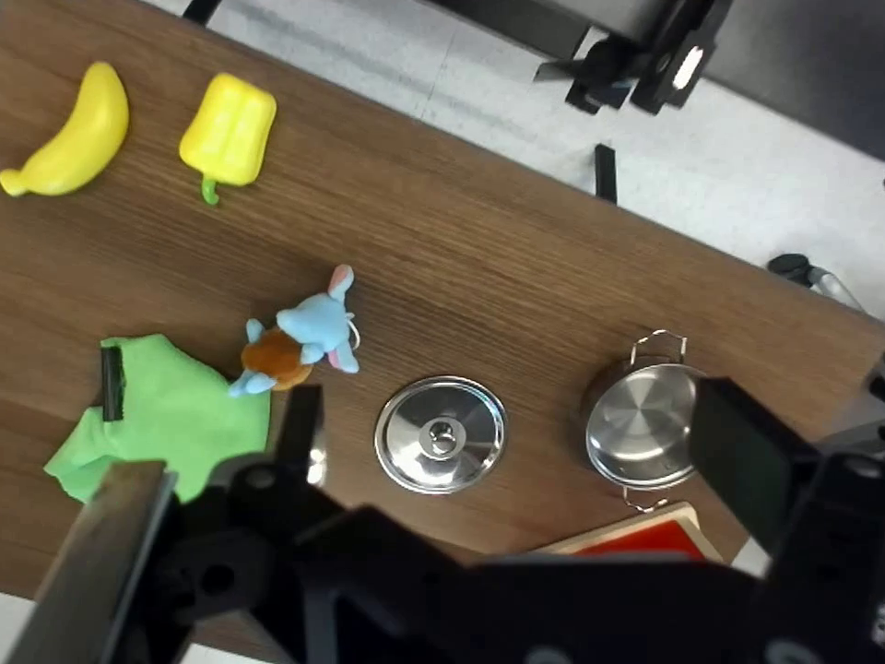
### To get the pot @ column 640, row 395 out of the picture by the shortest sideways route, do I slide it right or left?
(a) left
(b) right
(b) right

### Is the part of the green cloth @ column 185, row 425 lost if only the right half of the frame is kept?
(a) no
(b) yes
(b) yes

